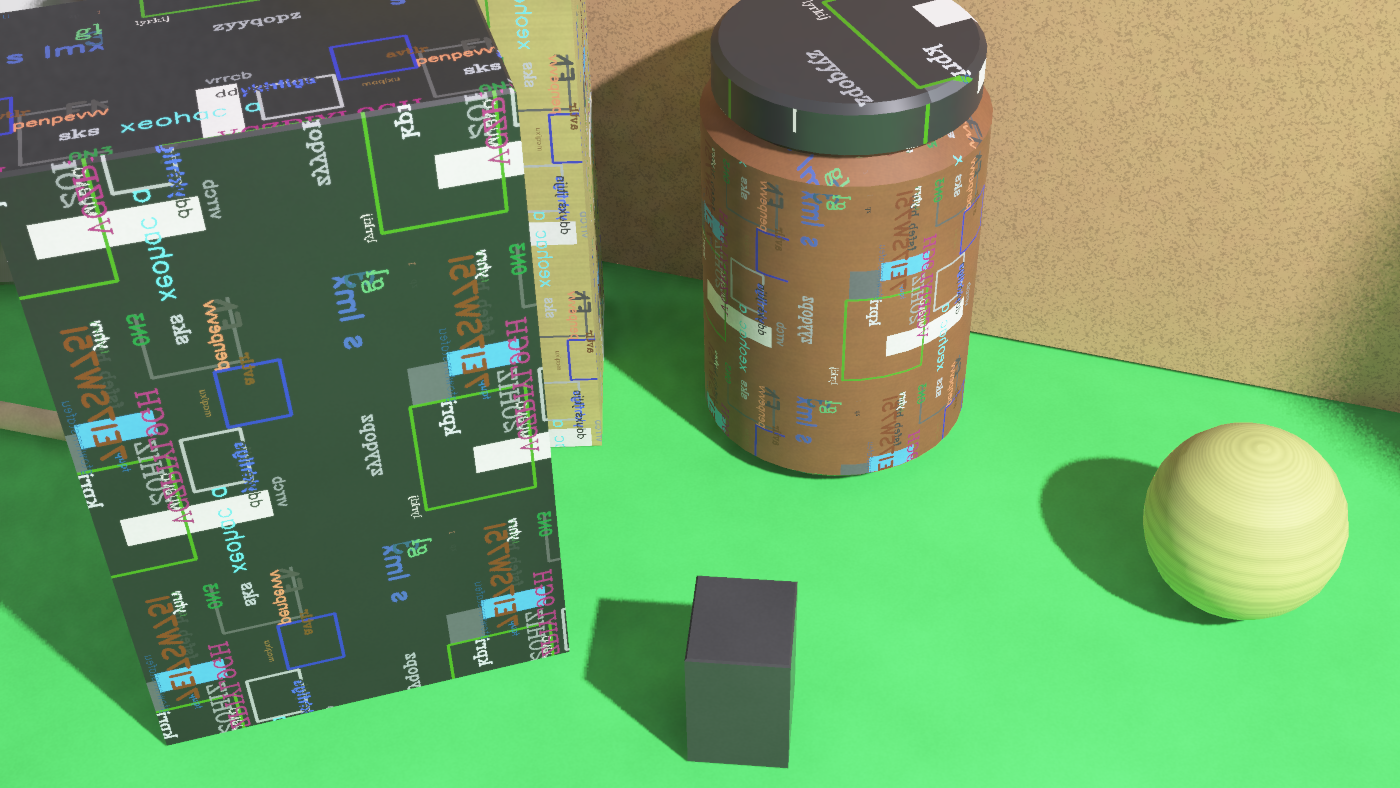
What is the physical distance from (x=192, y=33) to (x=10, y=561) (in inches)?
7.24

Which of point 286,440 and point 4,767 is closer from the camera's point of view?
point 286,440

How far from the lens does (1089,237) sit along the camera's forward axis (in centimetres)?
51.1

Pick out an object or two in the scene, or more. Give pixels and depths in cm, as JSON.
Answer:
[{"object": "jar", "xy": [841, 226], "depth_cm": 43.7}]

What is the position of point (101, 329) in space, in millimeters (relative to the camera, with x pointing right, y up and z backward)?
(-117, 13, -352)

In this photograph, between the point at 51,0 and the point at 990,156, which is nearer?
the point at 990,156

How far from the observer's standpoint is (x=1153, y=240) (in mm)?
504

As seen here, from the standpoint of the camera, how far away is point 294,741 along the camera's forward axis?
0.432 meters

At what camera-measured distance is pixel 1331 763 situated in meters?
0.422

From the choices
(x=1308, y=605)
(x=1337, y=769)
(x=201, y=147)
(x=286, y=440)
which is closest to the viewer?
(x=201, y=147)

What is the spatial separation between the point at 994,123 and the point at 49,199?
264mm

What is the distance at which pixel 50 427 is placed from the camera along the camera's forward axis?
1.678 ft

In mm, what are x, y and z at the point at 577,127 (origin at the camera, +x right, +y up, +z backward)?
(-30, 65, -441)

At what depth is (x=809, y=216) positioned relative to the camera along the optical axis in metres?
0.437

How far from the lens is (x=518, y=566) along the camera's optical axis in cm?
42.7

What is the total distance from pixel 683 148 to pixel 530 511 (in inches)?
6.33

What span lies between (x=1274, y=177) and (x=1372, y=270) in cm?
3.9

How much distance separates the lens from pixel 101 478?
37.5cm
